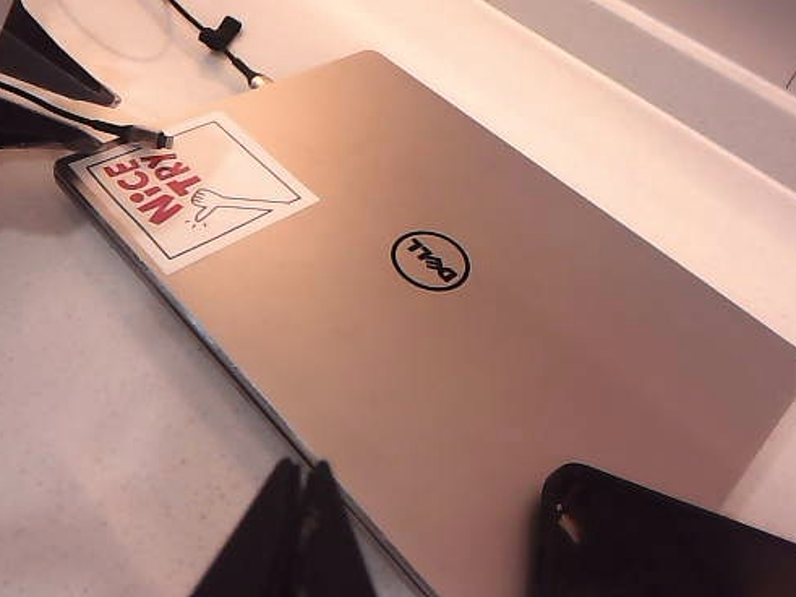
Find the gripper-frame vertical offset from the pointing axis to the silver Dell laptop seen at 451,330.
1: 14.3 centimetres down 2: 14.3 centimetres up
1
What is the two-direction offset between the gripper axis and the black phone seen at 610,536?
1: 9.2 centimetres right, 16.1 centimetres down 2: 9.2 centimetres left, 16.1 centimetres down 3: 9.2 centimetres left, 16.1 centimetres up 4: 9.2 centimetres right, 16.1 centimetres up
1
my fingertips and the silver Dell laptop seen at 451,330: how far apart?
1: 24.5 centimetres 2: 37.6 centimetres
1
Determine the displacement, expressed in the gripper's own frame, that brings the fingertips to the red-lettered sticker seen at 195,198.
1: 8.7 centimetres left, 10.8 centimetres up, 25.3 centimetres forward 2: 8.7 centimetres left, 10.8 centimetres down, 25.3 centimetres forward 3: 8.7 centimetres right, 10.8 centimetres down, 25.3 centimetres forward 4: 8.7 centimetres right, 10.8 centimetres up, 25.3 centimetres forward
2
